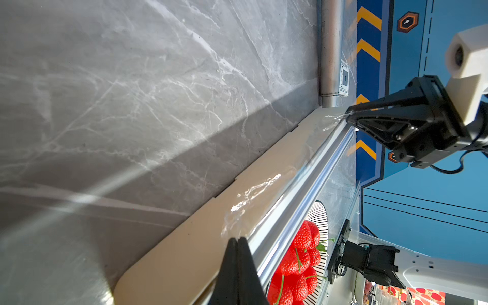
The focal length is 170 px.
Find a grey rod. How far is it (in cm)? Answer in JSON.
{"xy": [329, 52], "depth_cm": 29.5}
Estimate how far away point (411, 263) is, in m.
0.414
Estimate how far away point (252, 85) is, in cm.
18.9
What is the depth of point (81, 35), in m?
0.090
